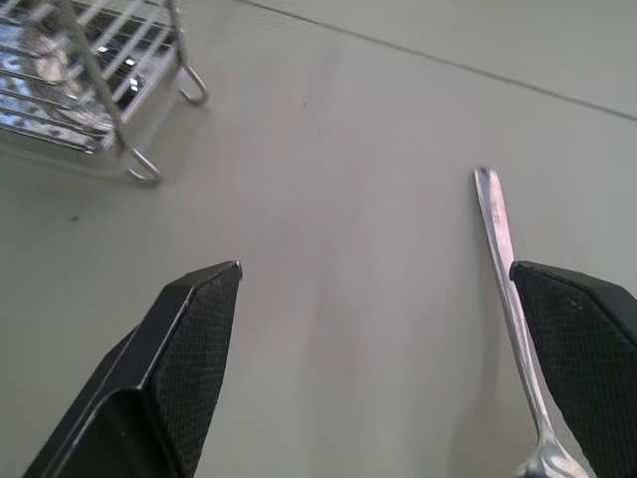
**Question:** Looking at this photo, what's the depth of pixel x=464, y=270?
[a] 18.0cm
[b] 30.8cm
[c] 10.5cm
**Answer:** a

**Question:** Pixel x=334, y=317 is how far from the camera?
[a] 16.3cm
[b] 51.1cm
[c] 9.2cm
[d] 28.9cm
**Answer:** a

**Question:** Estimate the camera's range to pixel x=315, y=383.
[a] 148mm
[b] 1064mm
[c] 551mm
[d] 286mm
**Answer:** a

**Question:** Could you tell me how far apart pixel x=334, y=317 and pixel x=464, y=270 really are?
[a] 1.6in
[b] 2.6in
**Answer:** b

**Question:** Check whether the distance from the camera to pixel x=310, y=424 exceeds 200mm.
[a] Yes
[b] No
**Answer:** b

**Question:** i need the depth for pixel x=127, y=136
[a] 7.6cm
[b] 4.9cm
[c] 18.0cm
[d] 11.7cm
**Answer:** c

